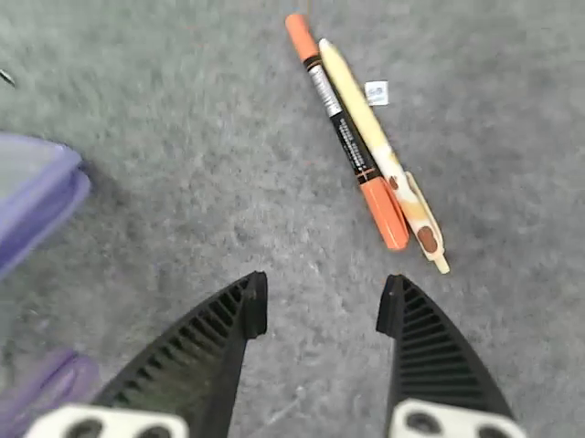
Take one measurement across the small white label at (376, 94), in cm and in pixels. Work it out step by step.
Real size ≈ 1.4 cm
Edges: (375, 81), (377, 105)
Size in the image = sqrt((377 - 375)^2 + (105 - 81)^2) = 24 px
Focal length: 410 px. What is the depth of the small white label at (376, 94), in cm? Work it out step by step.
Distance from the camera = focal length * real size / size in the image = 410 * 1.4 / 24 = 23.9 cm
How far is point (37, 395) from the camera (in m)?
0.216
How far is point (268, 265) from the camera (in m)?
0.227
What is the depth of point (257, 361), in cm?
22.5
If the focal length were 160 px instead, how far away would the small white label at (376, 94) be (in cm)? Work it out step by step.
Distance from the camera = focal length * real size / size in the image = 160 * 1.4 / 24 = 9.3 cm
